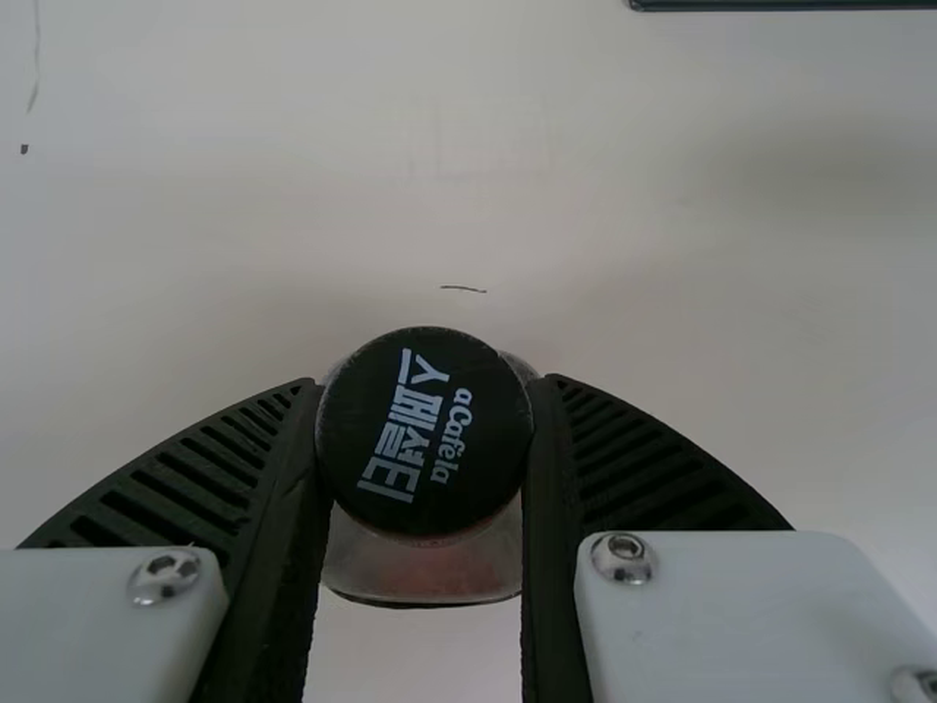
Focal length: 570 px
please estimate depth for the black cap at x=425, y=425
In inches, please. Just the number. 4.2
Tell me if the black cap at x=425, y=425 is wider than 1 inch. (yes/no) Yes.
